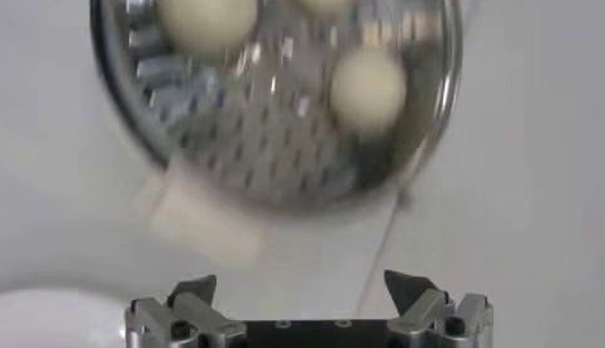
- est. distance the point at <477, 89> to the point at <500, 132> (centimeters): 7.2
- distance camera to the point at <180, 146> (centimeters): 32.7
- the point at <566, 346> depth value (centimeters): 56.6
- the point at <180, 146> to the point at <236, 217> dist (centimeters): 8.0
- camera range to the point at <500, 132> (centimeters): 60.2
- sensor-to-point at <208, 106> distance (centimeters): 33.9
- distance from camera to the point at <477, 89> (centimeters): 62.2
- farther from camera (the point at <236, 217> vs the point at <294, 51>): point at <294, 51>
